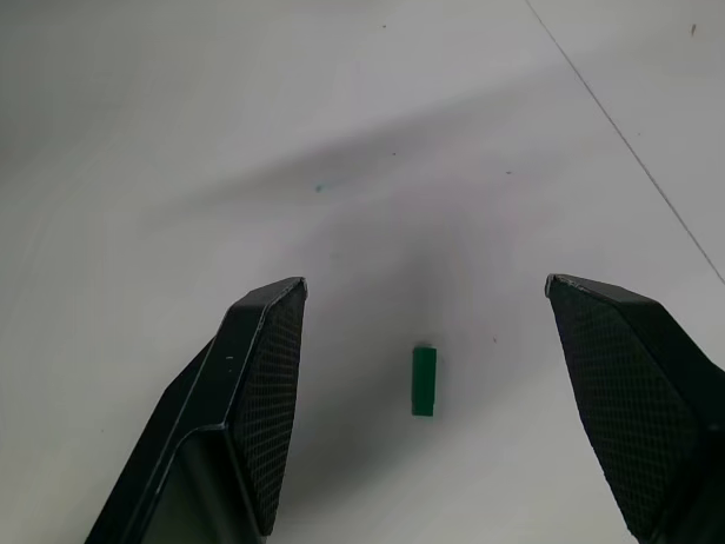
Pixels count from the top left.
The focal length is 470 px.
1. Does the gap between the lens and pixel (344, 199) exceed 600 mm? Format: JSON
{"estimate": false}
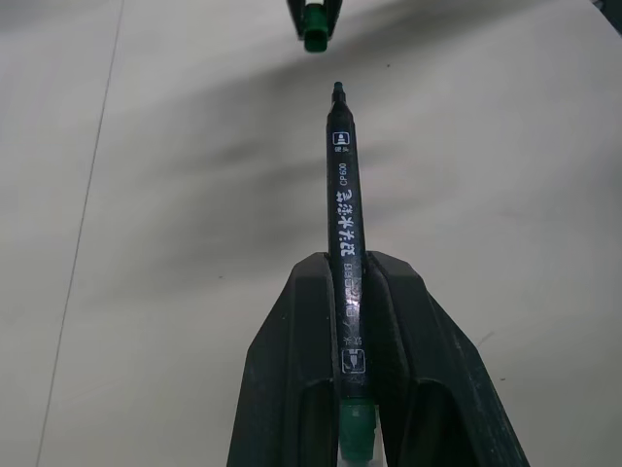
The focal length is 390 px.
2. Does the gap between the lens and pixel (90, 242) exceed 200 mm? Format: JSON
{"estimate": true}
